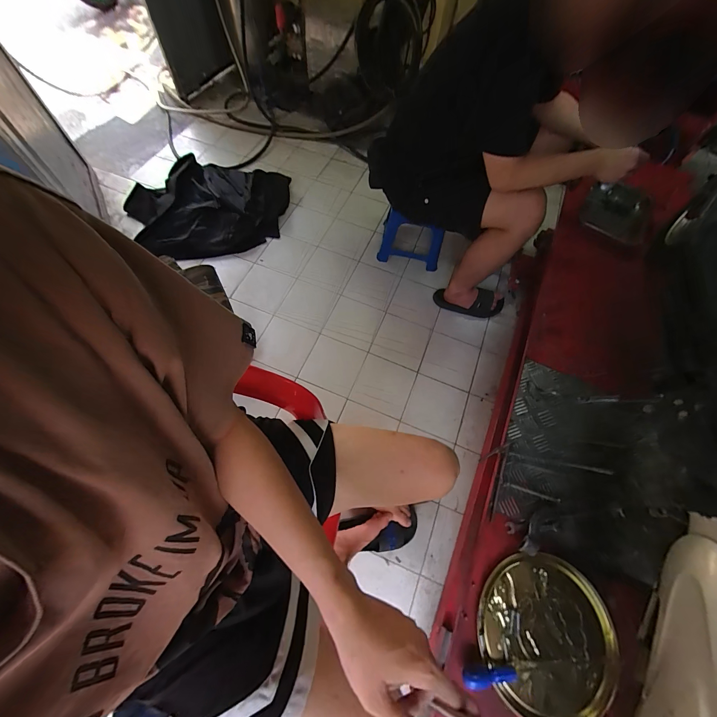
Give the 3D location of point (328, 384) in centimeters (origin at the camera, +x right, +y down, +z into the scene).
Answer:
(-11.6, 10.0, 119.6)

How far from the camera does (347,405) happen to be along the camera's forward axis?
1.099 m

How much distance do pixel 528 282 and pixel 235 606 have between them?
1.405 metres

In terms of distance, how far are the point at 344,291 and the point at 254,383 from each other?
0.841 m

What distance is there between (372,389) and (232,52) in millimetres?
2162

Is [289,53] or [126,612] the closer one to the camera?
[126,612]

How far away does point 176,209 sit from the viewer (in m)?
1.394

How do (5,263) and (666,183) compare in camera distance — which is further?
(666,183)

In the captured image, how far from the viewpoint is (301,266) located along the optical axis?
1368mm

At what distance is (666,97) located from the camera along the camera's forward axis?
3.840 ft

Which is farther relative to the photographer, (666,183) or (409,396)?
(666,183)

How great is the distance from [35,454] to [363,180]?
5.650 feet

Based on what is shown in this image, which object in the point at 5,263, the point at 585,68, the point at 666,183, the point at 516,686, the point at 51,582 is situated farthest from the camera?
the point at 666,183

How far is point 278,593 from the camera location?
429mm

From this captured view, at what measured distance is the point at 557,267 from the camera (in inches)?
36.98

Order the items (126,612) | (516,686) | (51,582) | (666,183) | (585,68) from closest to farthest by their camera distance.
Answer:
1. (51,582)
2. (126,612)
3. (516,686)
4. (585,68)
5. (666,183)

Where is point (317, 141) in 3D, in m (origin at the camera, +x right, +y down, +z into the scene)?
(-0.222, -1.183, 1.716)

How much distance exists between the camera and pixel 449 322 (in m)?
1.255

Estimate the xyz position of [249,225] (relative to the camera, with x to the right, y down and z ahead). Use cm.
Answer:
(-47.0, -57.1, 135.2)

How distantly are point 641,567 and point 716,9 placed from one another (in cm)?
165.5

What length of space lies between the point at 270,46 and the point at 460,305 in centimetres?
173.2

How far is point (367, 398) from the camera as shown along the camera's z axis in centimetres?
111.3

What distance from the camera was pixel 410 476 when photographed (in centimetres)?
51.1
